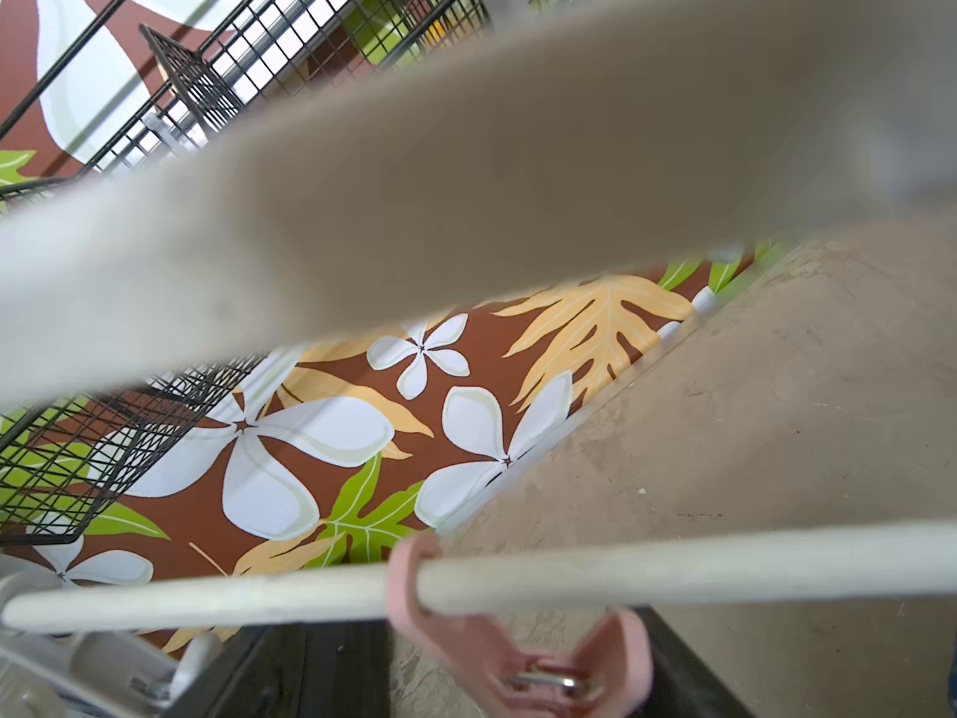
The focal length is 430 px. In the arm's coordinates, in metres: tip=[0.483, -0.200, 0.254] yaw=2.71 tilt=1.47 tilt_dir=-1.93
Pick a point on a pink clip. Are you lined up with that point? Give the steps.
Pink clip: pixel (597, 697)
Where the gripper would land if it went straight down: below the image
Error right in the image ≈ 0.024 m
Error up in the image ≈ -0.020 m (as if seen from straight overhead; perspective puts the point's pixel above the landing spot)
Image right, in the arm's axes = (cos(yaw), sin(yaw)) = (cos(2.71), sin(2.71)) = (-0.908, 0.418)
Image up, in the arm's axes = (-sin(yaw), cos(yaw)) = (-0.418, -0.908)
Move = error right × image right + error up × image up = 0.024 × (-0.908, 0.418) + (-0.020) × (-0.418, -0.908) = (-0.013, 0.028) m
New position = tip + move = (0.483, -0.200) + (-0.013, 0.028) = (0.470, -0.172) m
Distance to move = √((-0.013)² + 0.028²) = 0.031 m
Lined up (within 0.02 m)? 0.031 ≥ 0.02, so no
